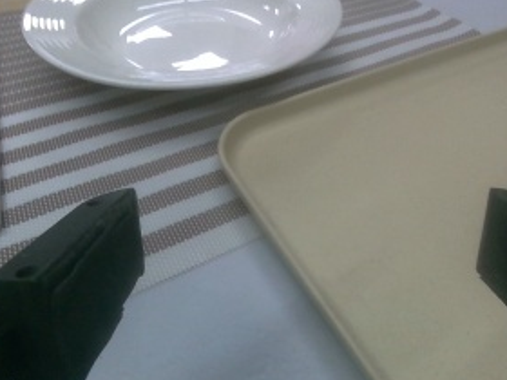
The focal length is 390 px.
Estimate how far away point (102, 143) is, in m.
0.219
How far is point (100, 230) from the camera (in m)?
0.075
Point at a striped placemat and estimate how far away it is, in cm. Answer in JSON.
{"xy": [96, 140], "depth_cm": 22.1}
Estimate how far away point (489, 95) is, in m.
0.263
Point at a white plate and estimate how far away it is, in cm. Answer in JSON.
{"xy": [145, 26], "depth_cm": 30.0}
